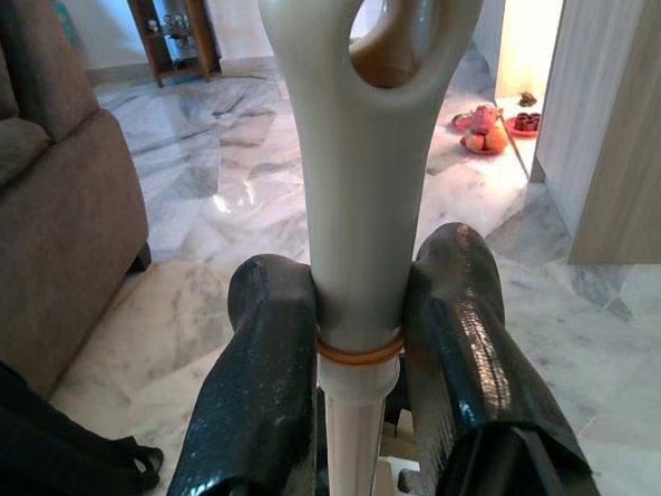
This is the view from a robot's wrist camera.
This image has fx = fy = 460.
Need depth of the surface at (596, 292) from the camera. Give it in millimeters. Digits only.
1049
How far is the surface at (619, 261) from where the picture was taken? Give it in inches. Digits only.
43.4
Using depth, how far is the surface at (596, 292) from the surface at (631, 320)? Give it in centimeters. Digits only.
9.5
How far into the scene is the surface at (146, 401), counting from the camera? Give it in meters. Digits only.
0.954
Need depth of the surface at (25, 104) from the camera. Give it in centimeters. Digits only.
87.9
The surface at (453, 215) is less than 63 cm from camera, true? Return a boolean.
false
